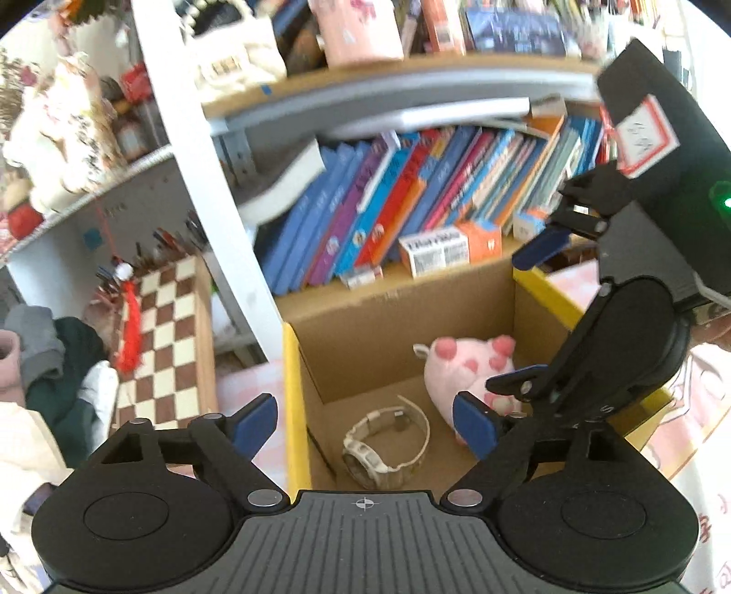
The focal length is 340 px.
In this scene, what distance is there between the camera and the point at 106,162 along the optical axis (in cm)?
28.3

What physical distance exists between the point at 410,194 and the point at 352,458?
0.349 meters

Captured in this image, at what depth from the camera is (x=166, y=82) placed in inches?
9.39

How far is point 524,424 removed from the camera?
0.293 ft

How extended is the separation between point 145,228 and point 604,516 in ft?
2.452

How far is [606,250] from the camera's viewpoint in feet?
0.432

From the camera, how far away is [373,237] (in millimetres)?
479

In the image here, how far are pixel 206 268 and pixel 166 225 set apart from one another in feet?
0.812

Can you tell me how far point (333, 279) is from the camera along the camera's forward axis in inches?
19.83

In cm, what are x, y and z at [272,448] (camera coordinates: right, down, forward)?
(-9.9, 13.9, 33.1)

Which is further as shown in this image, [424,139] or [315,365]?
[424,139]

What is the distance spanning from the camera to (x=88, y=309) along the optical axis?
48.9 cm

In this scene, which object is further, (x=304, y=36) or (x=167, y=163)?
(x=167, y=163)

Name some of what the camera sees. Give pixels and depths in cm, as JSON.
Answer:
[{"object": "box", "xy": [411, 315], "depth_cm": 32.2}]

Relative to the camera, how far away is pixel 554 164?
469mm

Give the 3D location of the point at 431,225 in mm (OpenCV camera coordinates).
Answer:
(95, -133, 485)

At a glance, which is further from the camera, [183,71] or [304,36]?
[304,36]

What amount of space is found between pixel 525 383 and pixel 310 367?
8.71 inches
